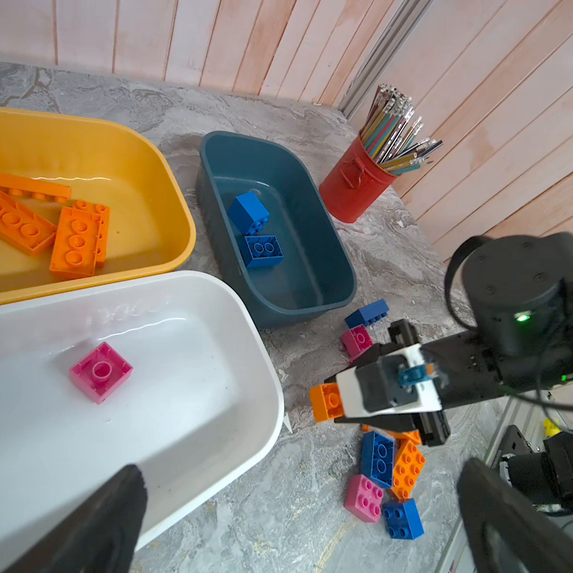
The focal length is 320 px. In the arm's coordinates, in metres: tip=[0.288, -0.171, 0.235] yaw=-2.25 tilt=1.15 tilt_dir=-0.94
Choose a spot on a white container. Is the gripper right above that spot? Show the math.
White container: pixel (0, 447)
Where the gripper would land: (175, 514)
Error right in the picture ≈ -0.113 m
Error up in the picture ≈ 0.038 m
Picture right, in the arm's axes = (cos(yaw), sin(yaw)) = (cos(-2.25), sin(-2.25)) = (-0.628, -0.778)
Picture up, in the arm's axes = (-sin(yaw), cos(yaw)) = (0.778, -0.628)
Move = error right * picture right + error up * picture up = -0.113 * (-0.628, -0.778) + 0.038 * (0.778, -0.628) = (0.101, 0.064) m
New position = tip + move = (0.288, -0.171) + (0.101, 0.064) = (0.389, -0.107) m
Distance to move = sqrt(0.101^2 + 0.064^2) = 0.120 m
Lined up (within 0.02 m)? 0.120 >= 0.02, so no
